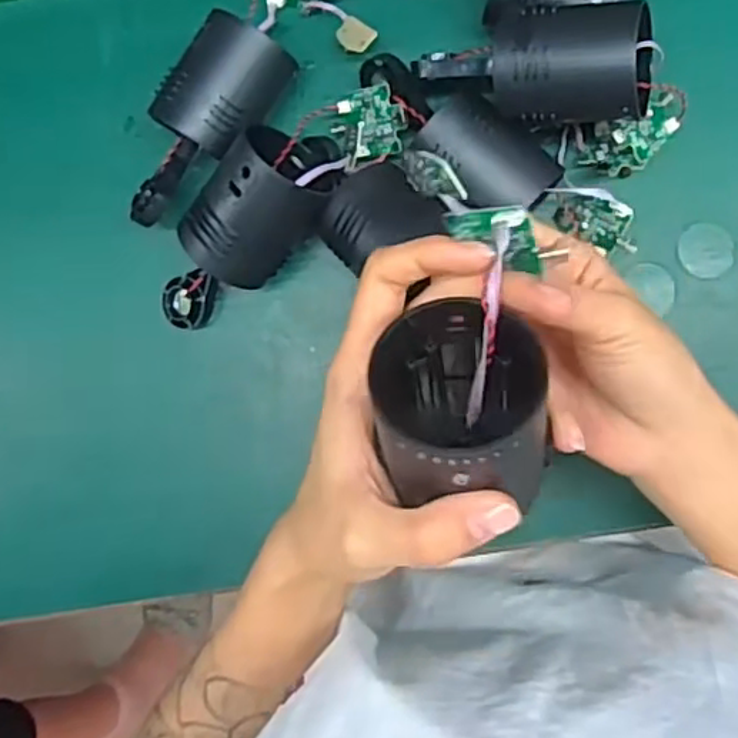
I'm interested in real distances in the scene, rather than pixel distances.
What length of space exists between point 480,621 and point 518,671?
0.066 metres

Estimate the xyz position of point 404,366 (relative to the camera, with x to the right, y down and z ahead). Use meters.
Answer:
(0.013, -0.004, 0.272)

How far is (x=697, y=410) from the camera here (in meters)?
0.315

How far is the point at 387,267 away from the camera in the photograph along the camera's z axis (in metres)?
0.269

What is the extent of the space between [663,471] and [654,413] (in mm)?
31

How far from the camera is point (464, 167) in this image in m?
0.376

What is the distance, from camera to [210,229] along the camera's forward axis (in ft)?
1.291

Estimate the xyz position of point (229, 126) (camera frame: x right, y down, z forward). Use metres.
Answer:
(-0.069, -0.125, 0.396)

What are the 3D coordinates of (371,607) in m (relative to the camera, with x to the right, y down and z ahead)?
(0.003, 0.112, 0.428)

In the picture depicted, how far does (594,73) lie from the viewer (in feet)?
1.113

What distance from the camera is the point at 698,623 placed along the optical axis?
1.032 ft

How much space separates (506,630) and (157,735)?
16.8 cm

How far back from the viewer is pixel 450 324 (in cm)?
27.0

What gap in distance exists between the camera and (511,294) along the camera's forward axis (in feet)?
0.827

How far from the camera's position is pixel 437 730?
277 millimetres
